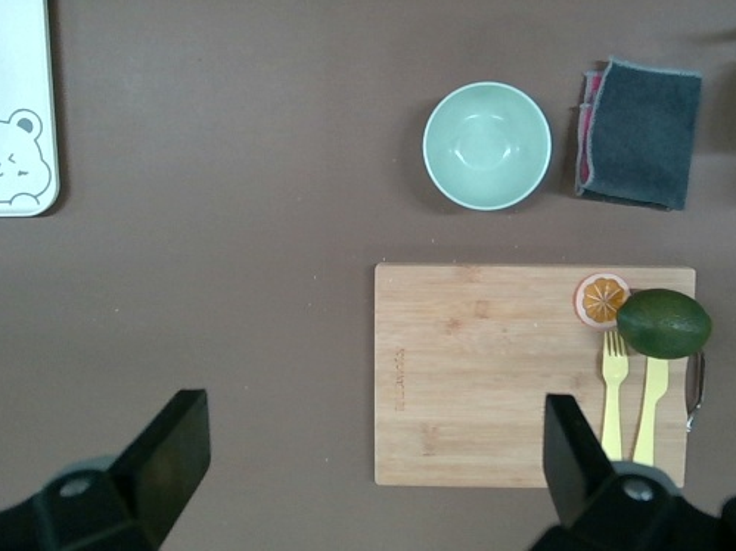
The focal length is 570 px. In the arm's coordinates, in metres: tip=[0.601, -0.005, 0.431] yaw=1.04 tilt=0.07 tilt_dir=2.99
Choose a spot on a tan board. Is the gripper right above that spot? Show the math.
Tan board: at (477, 341)
Where the gripper would land: (416, 236)
Offset right in the picture ≈ 0.062 m
Offset up in the picture ≈ -0.107 m
Picture right, in the arm's axes = (cos(yaw), sin(yaw)) = (cos(1.04), sin(1.04)) = (0.506, 0.862)
Picture up, in the arm's axes = (-sin(yaw), cos(yaw)) = (-0.862, 0.506)
Move = offset right × picture right + offset up × picture up = 0.062 × (0.506, 0.862) + (-0.107) × (-0.862, 0.506) = (0.124, -0.001) m
New position = tip + move = (0.601, -0.005) + (0.124, -0.001) = (0.725, -0.006) m
Distance to move = √(0.124² + (-0.001)²) = 0.124 m
Lined up (within 0.02 m)? 0.124 ≥ 0.02, so no
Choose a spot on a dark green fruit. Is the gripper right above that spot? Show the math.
Dark green fruit: at (662, 323)
Where the gripper would land: (416, 236)
Offset right in the picture ≈ 0.229 m
Offset up in the picture ≈ -0.076 m
Picture right, in the arm's axes = (cos(yaw), sin(yaw)) = (cos(1.04), sin(1.04)) = (0.506, 0.862)
Picture up, in the arm's axes = (-sin(yaw), cos(yaw)) = (-0.862, 0.506)
Move = offset right × picture right + offset up × picture up = 0.229 × (0.506, 0.862) + (-0.076) × (-0.862, 0.506) = (0.181, 0.159) m
New position = tip + move = (0.601, -0.005) + (0.181, 0.159) = (0.782, 0.154) m
Distance to move = √(0.181² + 0.159²) = 0.241 m
Lined up (within 0.02 m)? 0.241 ≥ 0.02, so no
